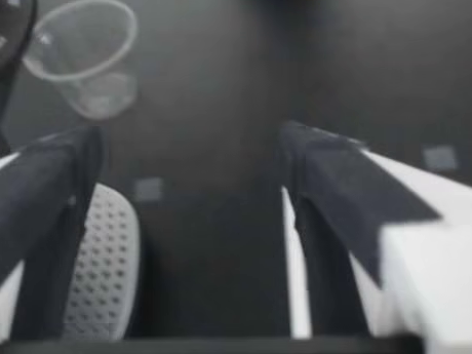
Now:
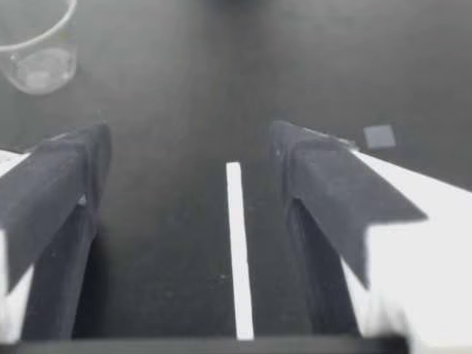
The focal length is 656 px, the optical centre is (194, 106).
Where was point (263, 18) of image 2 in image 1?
[318, 39]
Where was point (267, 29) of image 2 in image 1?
[323, 50]
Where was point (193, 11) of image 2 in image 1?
[249, 34]
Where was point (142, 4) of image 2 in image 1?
[199, 28]
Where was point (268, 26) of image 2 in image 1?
[324, 47]
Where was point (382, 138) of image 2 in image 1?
[442, 160]
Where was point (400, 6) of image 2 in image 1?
[460, 23]
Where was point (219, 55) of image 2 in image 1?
[274, 78]
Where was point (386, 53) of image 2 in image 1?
[445, 73]
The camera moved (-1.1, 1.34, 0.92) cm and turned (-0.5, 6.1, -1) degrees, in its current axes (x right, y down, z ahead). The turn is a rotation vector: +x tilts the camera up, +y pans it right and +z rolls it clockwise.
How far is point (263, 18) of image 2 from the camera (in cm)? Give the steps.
In image 1: (318, 39)
Lens distortion: small
Without the rotation = (318, 39) rotated by (0.5, -6.1, 1) degrees = (248, 36)
Disparity in y = 36 − 18 = 18 px
Pixels from centre = 36 − 106 = -70 px
Depth = (focal length × move down − pixels from centre × move ahead) ÷ disparity = (656 × 1.34 − (-70) × 0.92) ÷ 18 = (879.04 − (-64.4)) ÷ 18 = 943.44 ÷ 18 = 52.4 cm
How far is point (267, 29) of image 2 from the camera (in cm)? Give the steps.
In image 1: (323, 50)
Lens distortion: small
Without the rotation = (323, 50) rotated by (0.5, -6.1, 1) degrees = (253, 47)
Disparity in y = 47 − 29 = 18 px
Pixels from centre = 47 − 106 = -59 px
Depth = (focal length × move down − pixels from centre × move ahead) ÷ disparity = (656 × 1.34 − (-59) × 0.92) ÷ 18 = (879.04 − (-54.28)) ÷ 18 = 933.32 ÷ 18 = 51.9 cm
